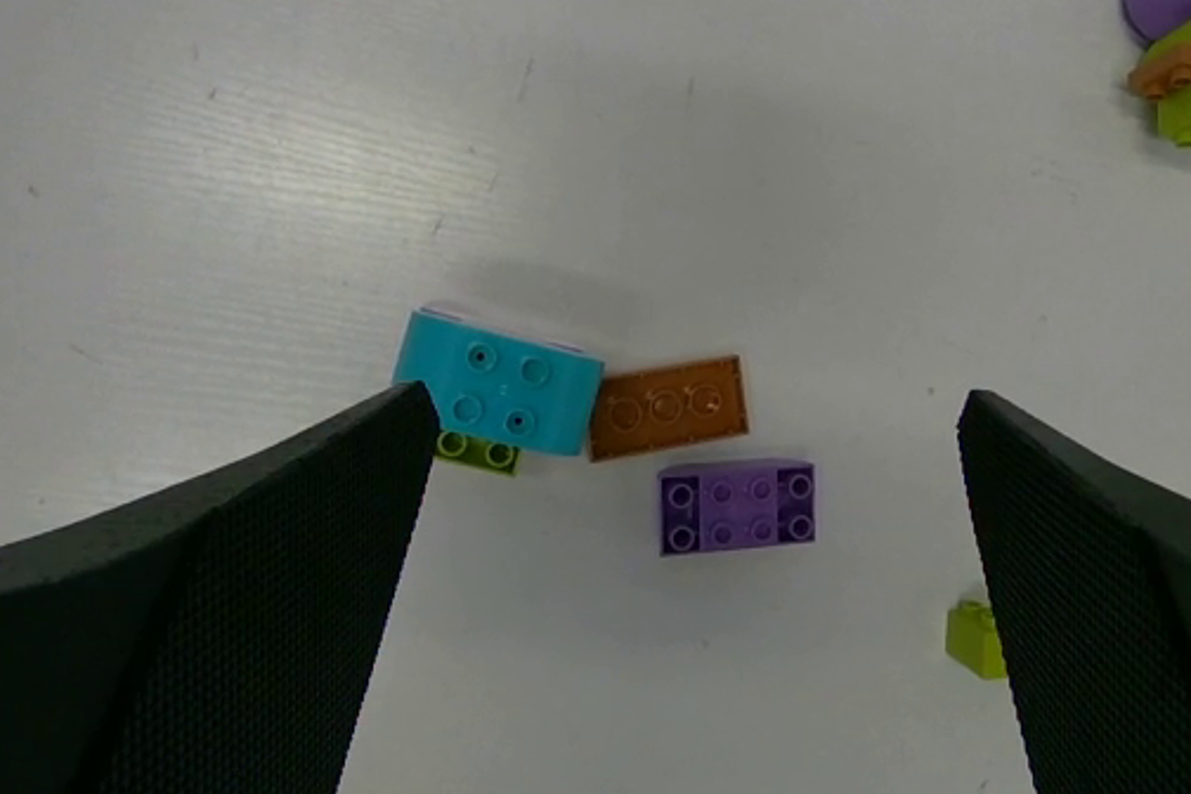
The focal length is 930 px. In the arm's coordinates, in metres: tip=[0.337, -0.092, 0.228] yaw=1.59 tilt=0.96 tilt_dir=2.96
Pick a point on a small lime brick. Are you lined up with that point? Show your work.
Small lime brick: pixel (972, 641)
Spot straight below the gripper: (582, 370)
Error right in the image ≈ 0.172 m
Error up in the image ≈ -0.114 m
Image right, in the arm's axes = (cos(yaw), sin(yaw)) = (cos(1.59), sin(1.59)) = (-0.019, 1.000)
Image up, in the arm's axes = (-sin(yaw), cos(yaw)) = (-1.000, -0.019)
Move = error right × image right + error up × image up = 0.172 × (-0.019, 1.000) + (-0.114) × (-1.000, -0.019) = (0.111, 0.174) m
Goal = tip + move = (0.337, -0.092) + (0.111, 0.174) = (0.448, 0.082) m
Length of the move = √(0.111² + 0.174²) = 0.206 m
Lined up (within 0.02 m)? 0.206 ≥ 0.02, so no
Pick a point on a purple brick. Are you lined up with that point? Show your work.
Purple brick: pixel (740, 504)
Spot straight below the gripper: (582, 370)
Error right in the image ≈ 0.069 m
Error up in the image ≈ -0.053 m
Image right, in the arm's axes = (cos(yaw), sin(yaw)) = (cos(1.59), sin(1.59)) = (-0.019, 1.000)
Image up, in the arm's axes = (-sin(yaw), cos(yaw)) = (-1.000, -0.019)
Move = error right × image right + error up × image up = 0.069 × (-0.019, 1.000) + (-0.053) × (-1.000, -0.019) = (0.052, 0.070) m
Goal = tip + move = (0.337, -0.092) + (0.052, 0.070) = (0.389, -0.022) m
Length of the move = √(0.052² + 0.070²) = 0.087 m
Lined up (within 0.02 m)? 0.087 ≥ 0.02, so no
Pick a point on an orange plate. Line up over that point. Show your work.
Orange plate: pixel (677, 405)
Spot straight below the gripper: (582, 370)
Error right in the image ≈ 0.046 m
Error up in the image ≈ -0.016 m
Image right, in the arm's axes = (cos(yaw), sin(yaw)) = (cos(1.59), sin(1.59)) = (-0.019, 1.000)
Image up, in the arm's axes = (-sin(yaw), cos(yaw)) = (-1.000, -0.019)
Move = error right × image right + error up × image up = 0.046 × (-0.019, 1.000) + (-0.016) × (-1.000, -0.019) = (0.015, 0.046) m
Goal = tip + move = (0.337, -0.092) + (0.015, 0.046) = (0.352, -0.046) m
Length of the move = √(0.015² + 0.046²) = 0.048 m
Already lined up (within 0.02 m)? 0.048 ≥ 0.02, so no
